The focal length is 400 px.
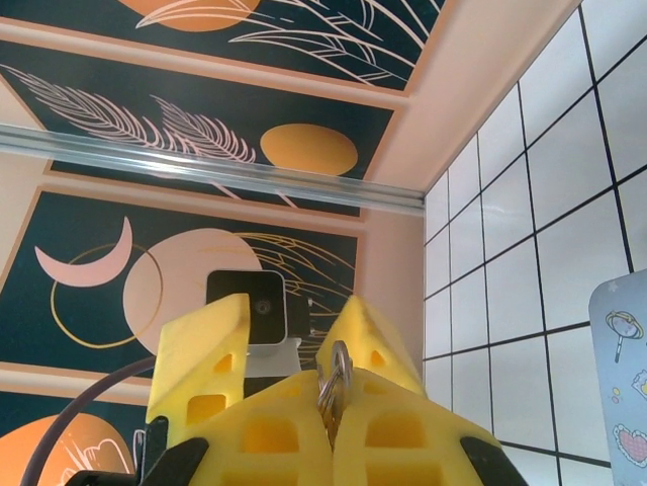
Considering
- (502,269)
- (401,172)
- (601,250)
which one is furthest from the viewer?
(401,172)

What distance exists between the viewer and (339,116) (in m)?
0.63

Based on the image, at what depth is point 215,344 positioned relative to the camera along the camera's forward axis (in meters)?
0.11

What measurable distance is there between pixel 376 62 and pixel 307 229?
1.160 feet

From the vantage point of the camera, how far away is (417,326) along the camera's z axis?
0.70 metres

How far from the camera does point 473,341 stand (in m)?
0.49

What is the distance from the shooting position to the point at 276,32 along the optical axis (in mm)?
495

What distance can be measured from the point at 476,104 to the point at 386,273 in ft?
1.13

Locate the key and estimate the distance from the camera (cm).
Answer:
(337,373), 8.7 cm

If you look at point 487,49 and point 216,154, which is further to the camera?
point 216,154

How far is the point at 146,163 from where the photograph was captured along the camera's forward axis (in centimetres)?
77.6

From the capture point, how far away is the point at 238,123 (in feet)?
2.20

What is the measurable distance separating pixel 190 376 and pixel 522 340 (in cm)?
38.0

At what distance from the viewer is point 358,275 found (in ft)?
2.53

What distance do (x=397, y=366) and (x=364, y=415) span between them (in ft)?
0.17

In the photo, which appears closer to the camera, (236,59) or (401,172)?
(236,59)

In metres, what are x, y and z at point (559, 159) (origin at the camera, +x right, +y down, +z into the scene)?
(0.226, -0.084, 0.378)

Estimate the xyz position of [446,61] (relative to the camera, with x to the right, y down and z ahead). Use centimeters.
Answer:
(15.7, -23.7, 50.6)
